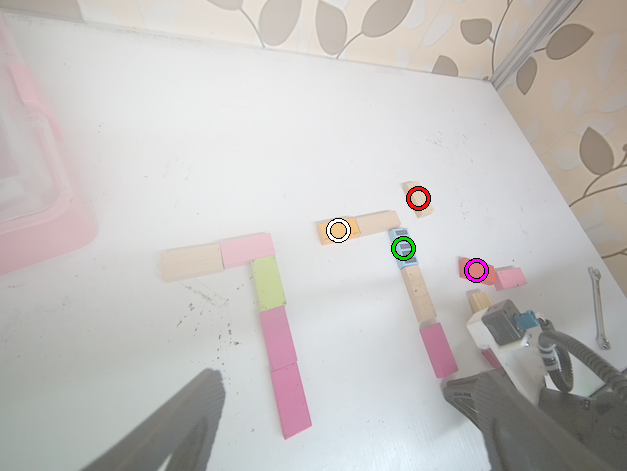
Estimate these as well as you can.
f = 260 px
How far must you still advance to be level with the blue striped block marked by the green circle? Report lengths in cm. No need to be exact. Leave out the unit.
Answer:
29
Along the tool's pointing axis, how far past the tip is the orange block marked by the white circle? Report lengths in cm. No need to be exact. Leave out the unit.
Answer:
27
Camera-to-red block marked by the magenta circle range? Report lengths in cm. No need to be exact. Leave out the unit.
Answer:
43
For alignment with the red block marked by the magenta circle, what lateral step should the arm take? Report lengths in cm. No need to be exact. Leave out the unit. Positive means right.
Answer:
20
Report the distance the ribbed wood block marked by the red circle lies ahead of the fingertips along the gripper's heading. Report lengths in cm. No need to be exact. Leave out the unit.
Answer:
37
